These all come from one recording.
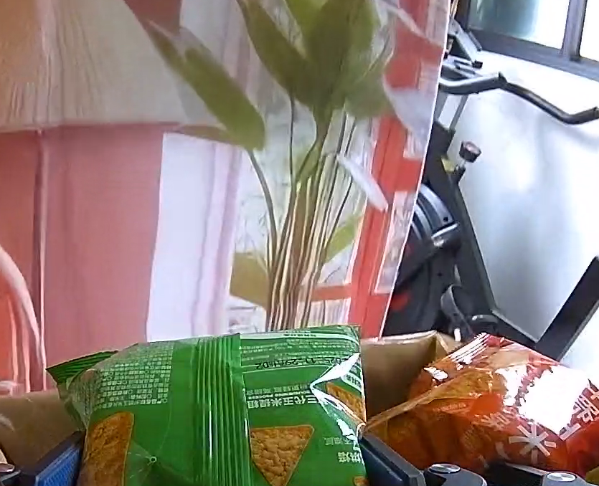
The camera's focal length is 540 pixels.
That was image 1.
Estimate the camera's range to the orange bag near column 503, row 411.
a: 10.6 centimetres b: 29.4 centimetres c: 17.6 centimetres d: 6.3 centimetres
c
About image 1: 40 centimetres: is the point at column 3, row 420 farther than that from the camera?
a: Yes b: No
b
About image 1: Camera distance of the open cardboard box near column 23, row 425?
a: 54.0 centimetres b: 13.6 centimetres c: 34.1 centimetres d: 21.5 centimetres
d
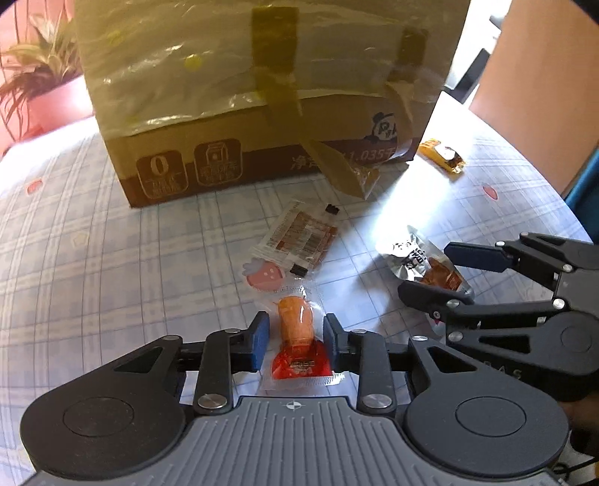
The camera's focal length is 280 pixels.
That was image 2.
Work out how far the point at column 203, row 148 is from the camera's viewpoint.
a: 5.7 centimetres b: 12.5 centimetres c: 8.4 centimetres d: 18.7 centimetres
d
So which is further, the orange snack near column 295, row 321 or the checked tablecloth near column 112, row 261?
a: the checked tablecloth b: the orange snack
a
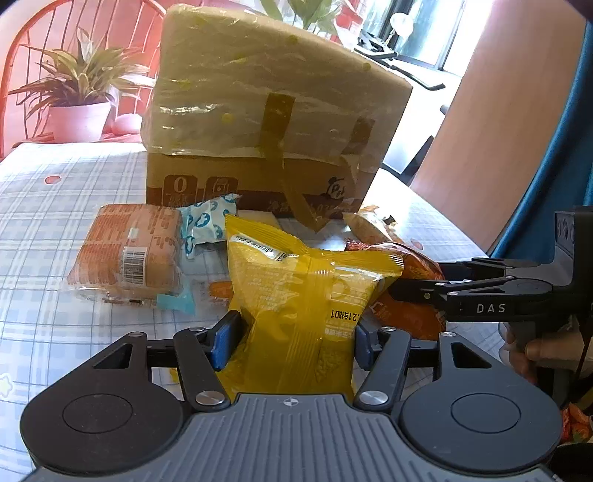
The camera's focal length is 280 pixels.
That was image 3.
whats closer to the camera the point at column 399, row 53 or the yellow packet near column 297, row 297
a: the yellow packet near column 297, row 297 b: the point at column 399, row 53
a
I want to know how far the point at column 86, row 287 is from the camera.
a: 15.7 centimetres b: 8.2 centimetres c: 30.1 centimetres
a
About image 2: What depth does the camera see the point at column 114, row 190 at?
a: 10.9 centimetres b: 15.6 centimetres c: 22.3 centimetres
c
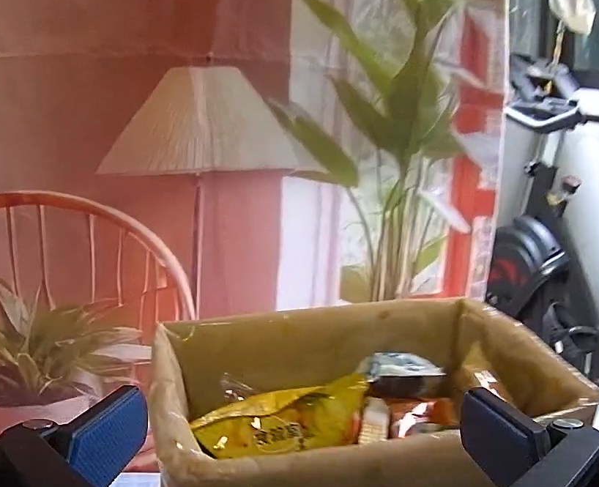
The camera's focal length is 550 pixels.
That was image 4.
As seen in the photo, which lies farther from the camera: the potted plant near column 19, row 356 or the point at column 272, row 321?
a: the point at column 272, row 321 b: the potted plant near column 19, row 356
b
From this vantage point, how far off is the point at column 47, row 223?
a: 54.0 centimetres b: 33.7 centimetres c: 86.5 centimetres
a
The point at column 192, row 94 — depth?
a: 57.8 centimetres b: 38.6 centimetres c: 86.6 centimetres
a
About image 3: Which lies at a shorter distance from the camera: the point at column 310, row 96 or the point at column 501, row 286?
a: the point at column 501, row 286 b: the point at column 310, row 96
a
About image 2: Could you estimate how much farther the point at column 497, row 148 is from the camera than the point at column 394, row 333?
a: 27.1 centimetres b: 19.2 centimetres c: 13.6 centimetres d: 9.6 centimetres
b
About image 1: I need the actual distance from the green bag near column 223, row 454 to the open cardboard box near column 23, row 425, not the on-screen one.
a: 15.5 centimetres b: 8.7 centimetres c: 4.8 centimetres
a
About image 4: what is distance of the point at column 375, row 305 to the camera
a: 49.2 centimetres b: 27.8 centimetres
a
